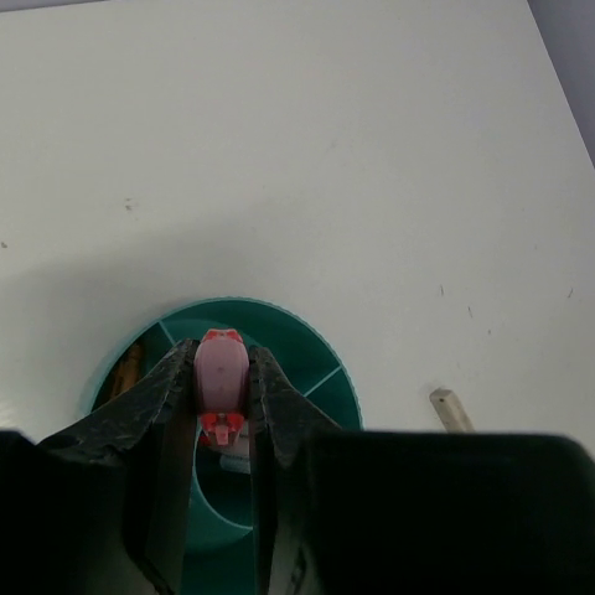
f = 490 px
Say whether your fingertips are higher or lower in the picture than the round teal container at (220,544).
The fingertips are higher in the picture.

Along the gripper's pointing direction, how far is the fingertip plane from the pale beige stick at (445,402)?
I'd say 0.107 metres.

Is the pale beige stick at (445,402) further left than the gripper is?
No

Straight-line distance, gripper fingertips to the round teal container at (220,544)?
That's about 0.194 metres.

